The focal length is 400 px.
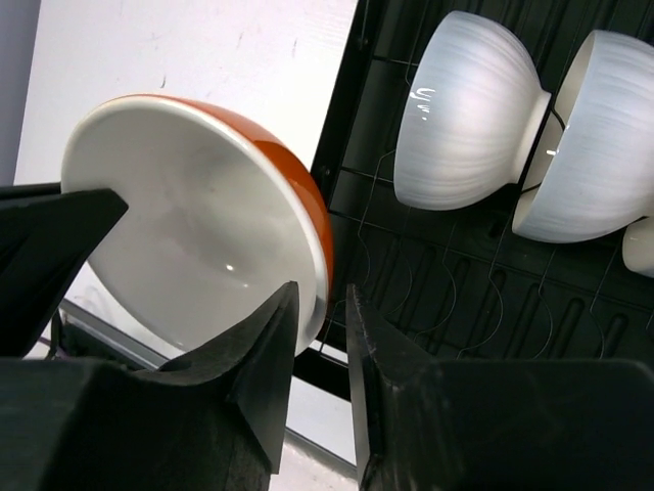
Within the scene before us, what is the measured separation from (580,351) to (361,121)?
25.7 centimetres

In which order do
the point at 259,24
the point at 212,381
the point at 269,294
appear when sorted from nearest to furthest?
the point at 212,381 → the point at 269,294 → the point at 259,24

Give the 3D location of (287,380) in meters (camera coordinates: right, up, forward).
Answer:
(-0.015, -0.044, 0.130)

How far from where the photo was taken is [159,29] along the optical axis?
45.0cm

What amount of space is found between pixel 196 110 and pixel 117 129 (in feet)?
0.14

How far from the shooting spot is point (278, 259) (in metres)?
0.19

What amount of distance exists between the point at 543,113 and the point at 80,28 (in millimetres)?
543

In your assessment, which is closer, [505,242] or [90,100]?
[505,242]

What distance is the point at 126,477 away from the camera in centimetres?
4.0

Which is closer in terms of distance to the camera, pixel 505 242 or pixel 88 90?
pixel 505 242

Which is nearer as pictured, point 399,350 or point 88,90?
point 399,350

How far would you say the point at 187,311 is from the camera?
19.5cm

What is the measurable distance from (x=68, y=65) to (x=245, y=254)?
47.9 cm

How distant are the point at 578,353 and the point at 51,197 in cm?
35.4

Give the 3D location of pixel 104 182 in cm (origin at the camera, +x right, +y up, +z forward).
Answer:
(-9.6, 2.5, 16.6)

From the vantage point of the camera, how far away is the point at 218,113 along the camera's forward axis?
0.13m

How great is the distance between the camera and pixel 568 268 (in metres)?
0.31

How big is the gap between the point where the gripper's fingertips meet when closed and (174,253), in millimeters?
90

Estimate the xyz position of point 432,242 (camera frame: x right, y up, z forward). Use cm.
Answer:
(8.4, 0.1, 34.4)

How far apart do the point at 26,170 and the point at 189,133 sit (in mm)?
542

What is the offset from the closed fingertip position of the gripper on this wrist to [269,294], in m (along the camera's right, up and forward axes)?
(-0.027, -0.006, 0.047)

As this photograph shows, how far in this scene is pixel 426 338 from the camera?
351 mm

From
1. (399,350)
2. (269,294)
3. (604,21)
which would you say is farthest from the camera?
(604,21)

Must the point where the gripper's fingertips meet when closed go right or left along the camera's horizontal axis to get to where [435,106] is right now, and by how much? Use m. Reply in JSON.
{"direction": "right", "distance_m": 0.057}

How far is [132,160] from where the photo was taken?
164mm

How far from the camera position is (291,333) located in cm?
13.7

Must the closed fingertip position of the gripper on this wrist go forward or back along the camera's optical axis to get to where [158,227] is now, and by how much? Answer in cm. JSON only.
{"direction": "forward", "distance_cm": 4.4}
